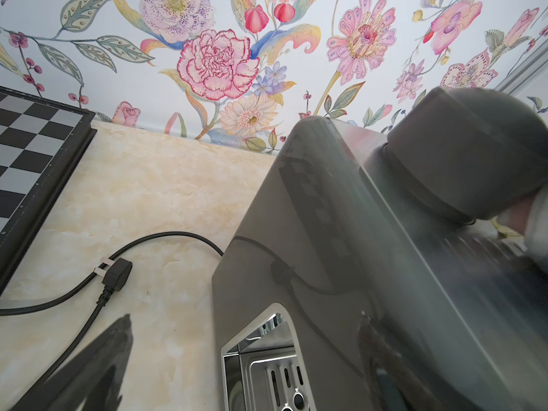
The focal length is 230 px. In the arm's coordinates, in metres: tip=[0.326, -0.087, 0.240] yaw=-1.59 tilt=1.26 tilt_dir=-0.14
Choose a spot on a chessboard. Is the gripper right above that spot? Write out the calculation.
Chessboard: pixel (3, 149)
Where the gripper would land: (170, 397)
Offset right in the picture ≈ -0.282 m
Offset up in the picture ≈ 0.233 m
Picture right, in the arm's axes = (cos(yaw), sin(yaw)) = (cos(-1.59), sin(-1.59)) = (-0.019, -1.000)
Picture up, in the arm's axes = (-sin(yaw), cos(yaw)) = (1.000, -0.019)
Move = offset right × picture right + offset up × picture up = -0.282 × (-0.019, -1.000) + 0.233 × (1.000, -0.019) = (0.238, 0.278) m
New position = tip + move = (0.326, -0.087) + (0.238, 0.278) = (0.564, 0.191) m
Length of the move = √(0.238² + 0.278²) = 0.366 m
Lined up (within 0.02 m)? 0.366 ≥ 0.02, so no
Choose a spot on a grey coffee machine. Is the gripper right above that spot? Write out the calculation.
Grey coffee machine: pixel (377, 307)
Where the gripper would land: (170, 397)
Offset right in the picture ≈ 0.045 m
Offset up in the picture ≈ 0.005 m
Picture right, in the arm's axes = (cos(yaw), sin(yaw)) = (cos(-1.59), sin(-1.59)) = (-0.019, -1.000)
Picture up, in the arm's axes = (-sin(yaw), cos(yaw)) = (1.000, -0.019)
Move = offset right × picture right + offset up × picture up = 0.045 × (-0.019, -1.000) + 0.005 × (1.000, -0.019) = (0.004, -0.045) m
New position = tip + move = (0.326, -0.087) + (0.004, -0.045) = (0.330, -0.132) m
Length of the move = √(0.004² + (-0.045)²) = 0.045 m
Lined up (within 0.02 m)? 0.045 ≥ 0.02, so no
